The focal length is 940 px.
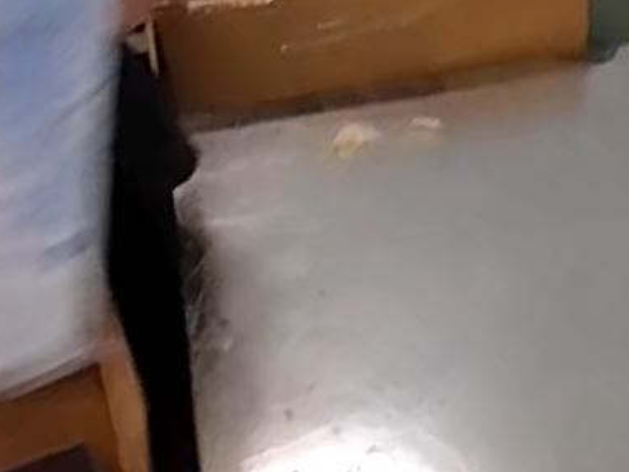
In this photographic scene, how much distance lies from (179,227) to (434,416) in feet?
1.00

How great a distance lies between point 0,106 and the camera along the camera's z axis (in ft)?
1.41

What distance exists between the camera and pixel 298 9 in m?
0.99

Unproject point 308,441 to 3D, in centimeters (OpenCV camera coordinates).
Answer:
(-0.4, 14.1, 65.6)

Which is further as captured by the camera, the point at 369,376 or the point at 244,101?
the point at 244,101

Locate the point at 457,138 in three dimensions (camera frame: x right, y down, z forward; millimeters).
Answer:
(143, -97, 933)

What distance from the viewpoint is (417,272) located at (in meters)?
0.78

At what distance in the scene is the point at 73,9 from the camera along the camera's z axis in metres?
0.44

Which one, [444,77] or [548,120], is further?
[444,77]

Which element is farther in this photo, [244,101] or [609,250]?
[244,101]

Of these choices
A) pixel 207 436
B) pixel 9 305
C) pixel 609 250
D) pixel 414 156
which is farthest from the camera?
pixel 414 156

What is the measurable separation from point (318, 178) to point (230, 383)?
10.15 inches

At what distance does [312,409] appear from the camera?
68.0 cm

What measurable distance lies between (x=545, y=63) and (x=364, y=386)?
0.53 meters

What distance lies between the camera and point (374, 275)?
0.78 metres

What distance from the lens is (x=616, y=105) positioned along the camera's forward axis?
0.96 meters

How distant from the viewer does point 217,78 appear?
3.375 ft

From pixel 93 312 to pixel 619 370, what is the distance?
395 millimetres

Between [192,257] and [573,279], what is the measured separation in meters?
0.33

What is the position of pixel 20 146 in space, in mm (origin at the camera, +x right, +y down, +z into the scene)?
(-135, -41, 446)

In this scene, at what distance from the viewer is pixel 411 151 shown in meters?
0.92

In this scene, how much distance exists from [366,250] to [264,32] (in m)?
0.31

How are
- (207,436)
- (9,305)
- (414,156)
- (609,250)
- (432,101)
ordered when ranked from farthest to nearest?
1. (432,101)
2. (414,156)
3. (609,250)
4. (207,436)
5. (9,305)
